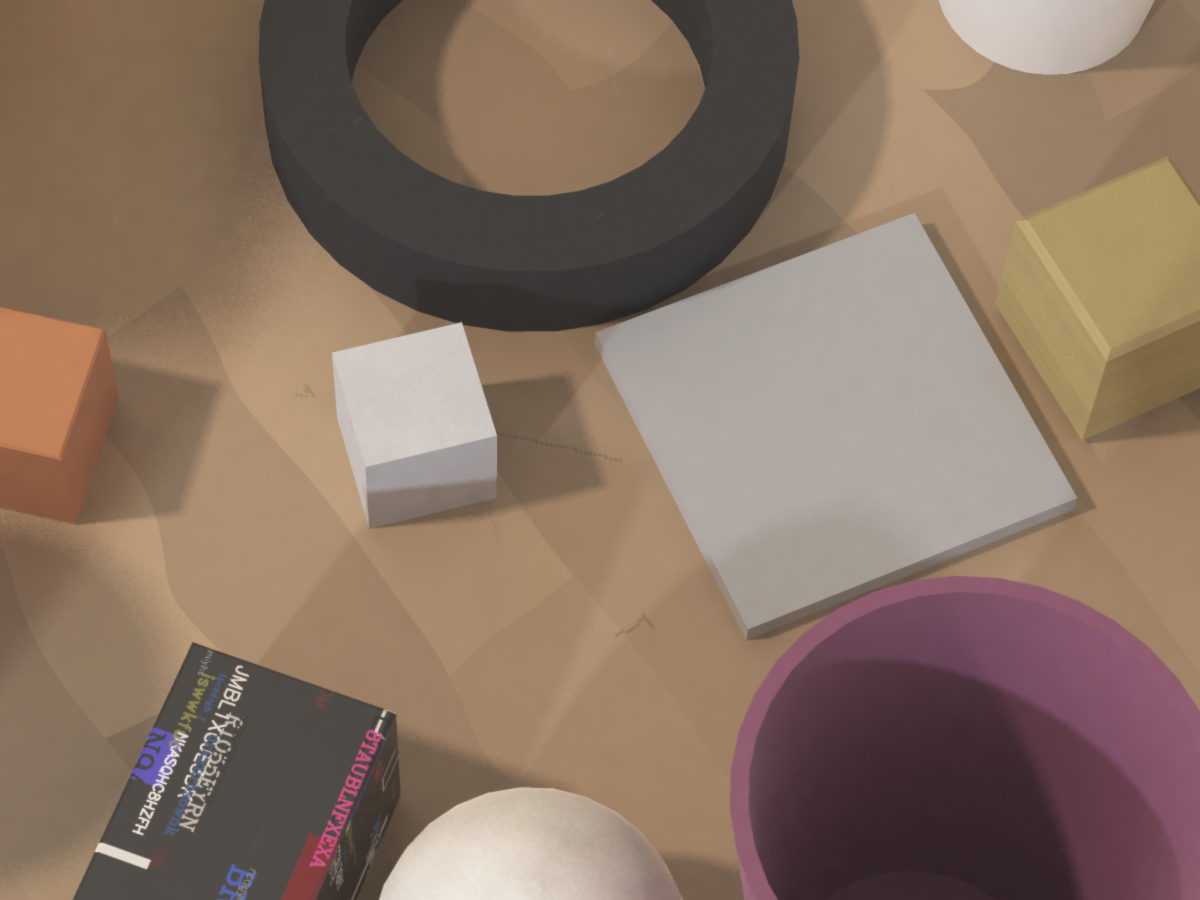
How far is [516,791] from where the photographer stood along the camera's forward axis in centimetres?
63.2

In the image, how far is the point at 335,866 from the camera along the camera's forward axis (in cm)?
63.4

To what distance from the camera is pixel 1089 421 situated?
71.1 cm

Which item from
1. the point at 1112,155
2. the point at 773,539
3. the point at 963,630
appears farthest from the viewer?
the point at 1112,155

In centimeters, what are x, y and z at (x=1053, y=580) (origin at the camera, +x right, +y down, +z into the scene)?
(9.0, 2.6, 70.4)

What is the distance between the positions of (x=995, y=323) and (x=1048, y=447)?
0.108ft

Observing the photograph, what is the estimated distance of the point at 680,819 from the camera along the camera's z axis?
678mm

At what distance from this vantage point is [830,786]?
0.631 metres

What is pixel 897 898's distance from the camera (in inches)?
26.27

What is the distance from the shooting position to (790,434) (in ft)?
2.336

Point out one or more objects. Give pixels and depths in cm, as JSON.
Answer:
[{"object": "tile", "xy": [833, 424], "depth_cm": 71.3}, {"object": "block", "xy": [1110, 296], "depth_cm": 69.4}]

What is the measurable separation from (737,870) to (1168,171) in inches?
6.48

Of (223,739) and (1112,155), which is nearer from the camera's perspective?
(223,739)

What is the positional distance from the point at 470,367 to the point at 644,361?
43 mm

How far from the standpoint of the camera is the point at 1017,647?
60.3cm

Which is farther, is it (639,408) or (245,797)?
(639,408)

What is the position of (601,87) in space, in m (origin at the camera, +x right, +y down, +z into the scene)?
(0.000, -0.077, 0.756)

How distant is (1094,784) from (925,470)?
10.8 centimetres
